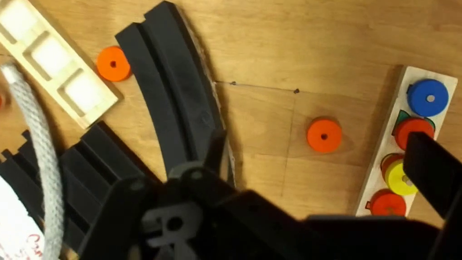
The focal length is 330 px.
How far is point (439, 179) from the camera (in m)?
0.132
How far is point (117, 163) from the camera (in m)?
0.370
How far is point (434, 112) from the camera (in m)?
0.330
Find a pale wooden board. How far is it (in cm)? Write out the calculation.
Position in the image: (43, 51)
Edges: (8, 51), (45, 17)
Size in pixels = √((45 - 8)² + (51 - 17)²) = 50 px
Actual size ≈ 5.5 cm
Depth = focal length · actual size / size in pixels = 330 · 5.5 / 50 = 36.3 cm
